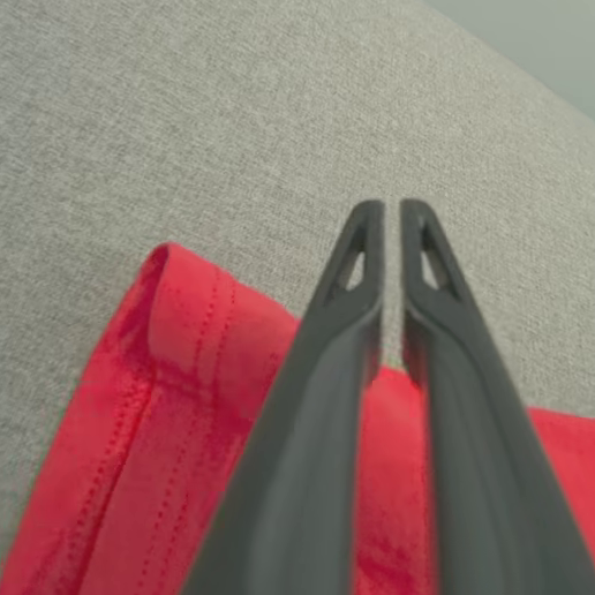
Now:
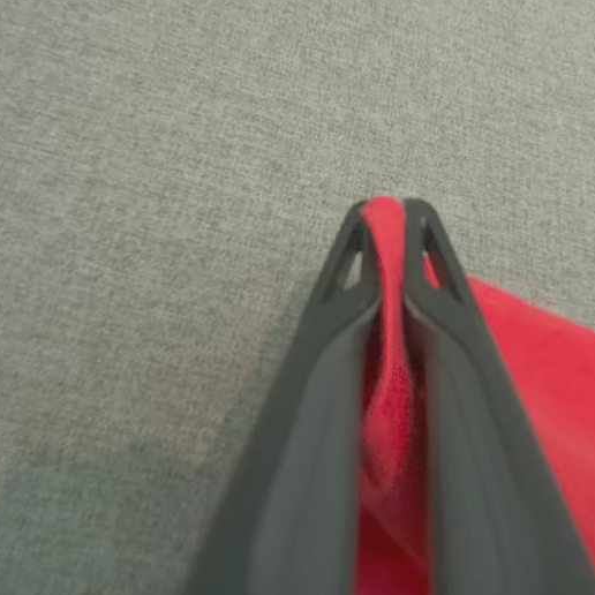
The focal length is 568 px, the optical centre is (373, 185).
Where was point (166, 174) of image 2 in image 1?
[89, 114]
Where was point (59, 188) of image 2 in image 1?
[2, 104]
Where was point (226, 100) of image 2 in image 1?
[144, 75]
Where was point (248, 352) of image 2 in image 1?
[132, 248]
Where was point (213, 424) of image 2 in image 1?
[96, 292]
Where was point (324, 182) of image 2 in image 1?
[210, 148]
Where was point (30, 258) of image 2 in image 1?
out of view
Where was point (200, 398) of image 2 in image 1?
[88, 272]
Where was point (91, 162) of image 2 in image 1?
[31, 92]
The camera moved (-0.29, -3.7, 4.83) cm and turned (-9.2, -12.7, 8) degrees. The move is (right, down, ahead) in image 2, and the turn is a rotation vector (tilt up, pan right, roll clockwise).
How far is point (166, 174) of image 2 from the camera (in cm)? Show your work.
In image 1: (89, 114)
Lens distortion: small
Without the rotation = (89, 114) rotated by (9.2, 12.7, -8) degrees = (215, 59)
Disparity in y = 59 - 174 = -115 px
Pixels from centre = 59 - 185 = -126 px
Depth = (focal length · move down - pixels from centre · move ahead) / disparity = (568 · (-3.7) - (-126) · 4.83) / (-115) = (-2101.6 - (-608.58)) / (-115) = -1493.02 / (-115) = 13.0 cm
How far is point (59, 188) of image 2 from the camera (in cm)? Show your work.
In image 1: (2, 104)
Lens distortion: too large to triangulate
Estimated depth ≈ 12.1 cm
